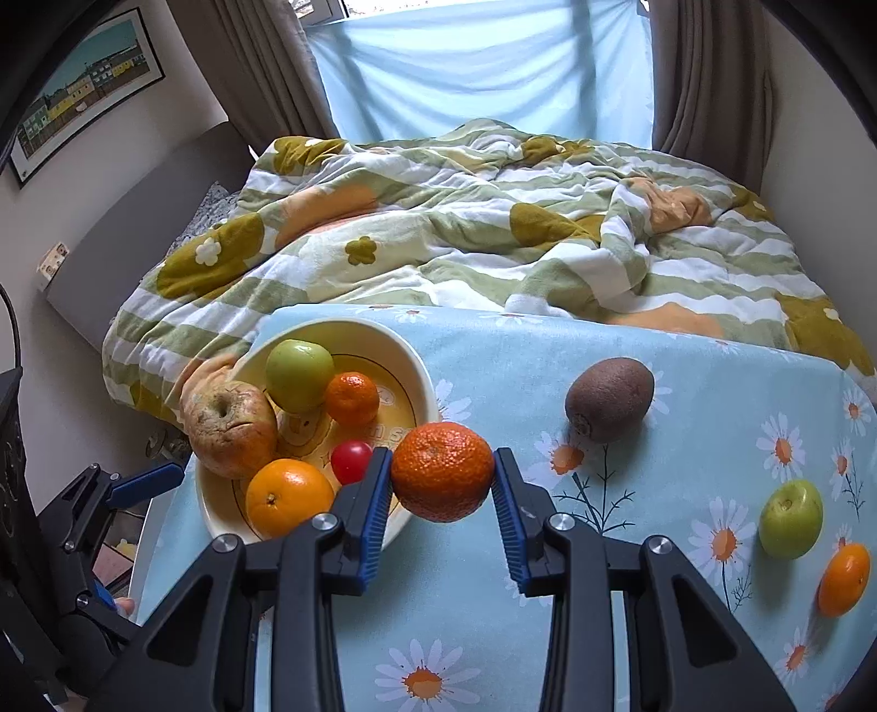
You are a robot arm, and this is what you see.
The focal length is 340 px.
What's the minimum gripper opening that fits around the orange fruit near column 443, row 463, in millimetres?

about 34 mm

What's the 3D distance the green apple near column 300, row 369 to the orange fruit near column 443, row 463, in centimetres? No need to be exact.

about 16 cm

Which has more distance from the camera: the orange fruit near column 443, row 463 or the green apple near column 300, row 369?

the green apple

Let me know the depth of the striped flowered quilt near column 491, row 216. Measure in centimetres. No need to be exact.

about 59 cm

